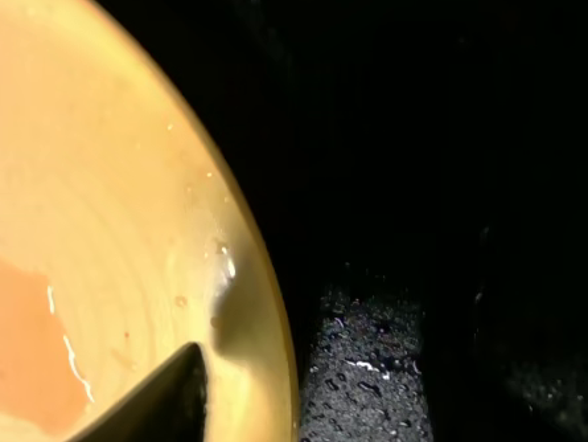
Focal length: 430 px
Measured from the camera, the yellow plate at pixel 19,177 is 10.4 cm away.
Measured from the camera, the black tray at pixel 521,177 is 8.0 cm away.
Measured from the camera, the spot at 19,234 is 10.8 cm away.
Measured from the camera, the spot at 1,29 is 9.4 cm away.
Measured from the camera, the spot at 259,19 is 8.3 cm away.
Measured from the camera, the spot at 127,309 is 10.5 cm away.
